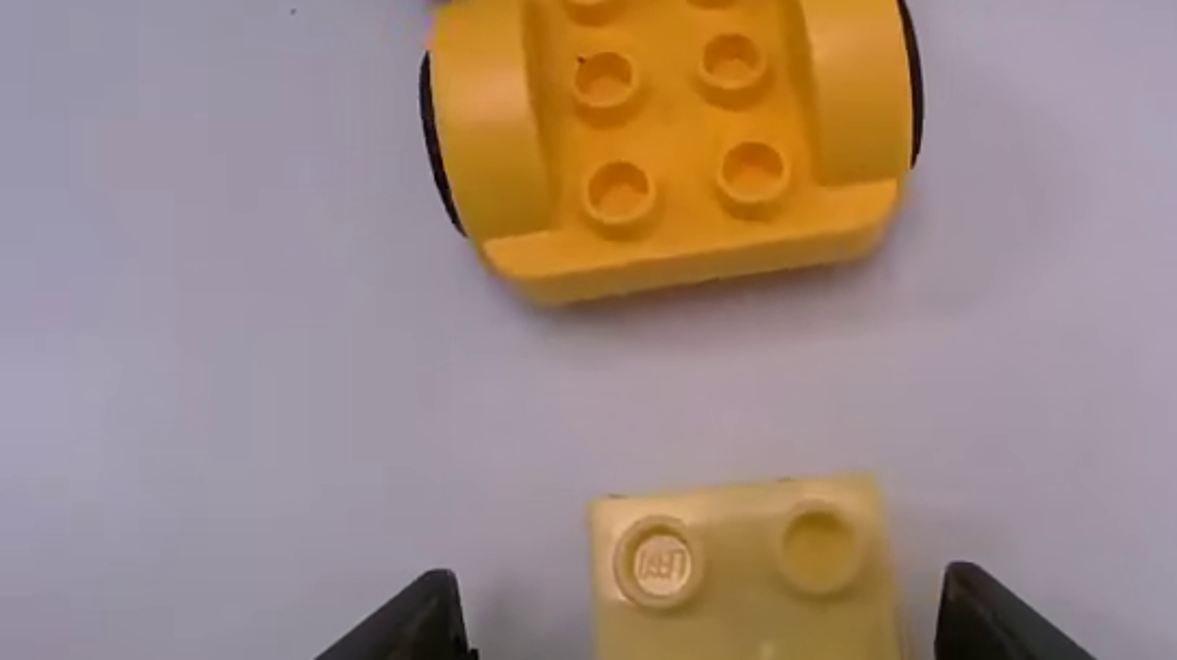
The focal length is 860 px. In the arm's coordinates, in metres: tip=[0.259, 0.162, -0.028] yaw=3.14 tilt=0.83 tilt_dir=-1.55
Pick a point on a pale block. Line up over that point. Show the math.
Pale block: at (743, 608)
Spot straight below the gripper: (703, 615)
Error right in the picture ≈ 0.005 m
Error up in the picture ≈ 0.000 m
Picture right, in the arm's axes = (cos(yaw), sin(yaw)) = (cos(3.14), sin(3.14)) = (-1.000, 0.002)
Picture up, in the arm's axes = (-sin(yaw), cos(yaw)) = (-0.002, -1.000)
Move = error right × picture right + error up × picture up = 0.005 × (-1.000, 0.002) + 0.000 × (-0.002, -1.000) = (-0.005, 0.000) m
Goal = tip + move = (0.259, 0.162) + (-0.005, 0.000) = (0.254, 0.162) m
Length of the move = √((-0.005)² + 0.000²) = 0.005 m
Lined up to begin with (within 0.02 m)? 0.005 < 0.02, so yes
